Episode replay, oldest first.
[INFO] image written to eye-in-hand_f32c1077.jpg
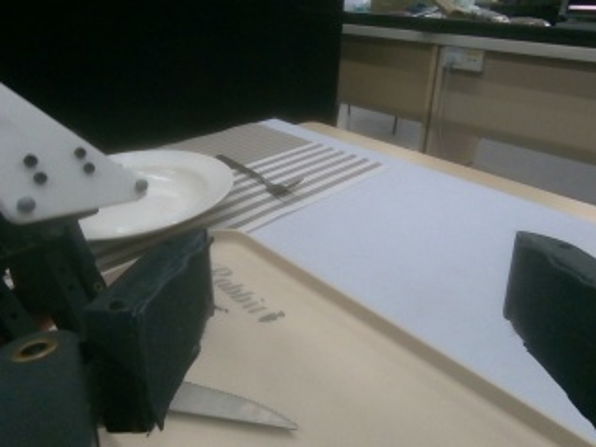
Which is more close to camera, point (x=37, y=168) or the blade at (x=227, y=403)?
point (x=37, y=168)
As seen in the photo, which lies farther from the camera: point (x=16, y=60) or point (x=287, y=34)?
point (x=287, y=34)
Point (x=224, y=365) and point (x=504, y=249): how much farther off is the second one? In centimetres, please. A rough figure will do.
roughly 12 centimeters
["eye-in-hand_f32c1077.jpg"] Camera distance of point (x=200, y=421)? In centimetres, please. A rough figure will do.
roughly 23 centimeters
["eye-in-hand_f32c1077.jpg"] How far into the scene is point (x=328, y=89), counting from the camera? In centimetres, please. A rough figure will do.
roughly 108 centimeters
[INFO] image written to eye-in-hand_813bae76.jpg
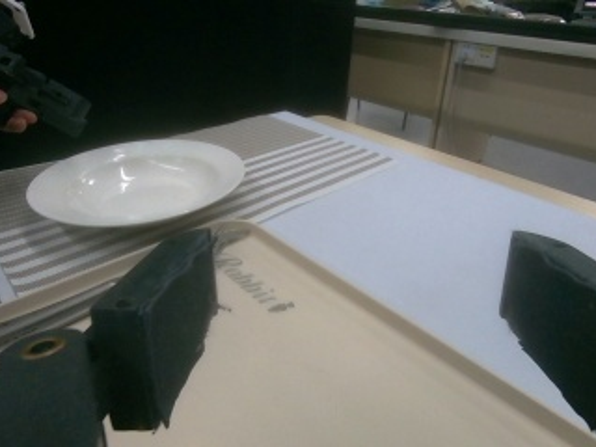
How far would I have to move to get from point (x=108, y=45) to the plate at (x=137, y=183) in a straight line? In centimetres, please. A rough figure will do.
roughly 29 centimeters
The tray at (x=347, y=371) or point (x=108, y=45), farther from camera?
point (x=108, y=45)
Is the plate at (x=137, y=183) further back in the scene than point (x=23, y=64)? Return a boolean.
true
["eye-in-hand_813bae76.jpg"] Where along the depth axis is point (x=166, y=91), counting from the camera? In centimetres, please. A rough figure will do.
roughly 72 centimeters
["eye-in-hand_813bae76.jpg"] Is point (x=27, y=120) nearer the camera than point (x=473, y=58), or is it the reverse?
point (x=27, y=120)
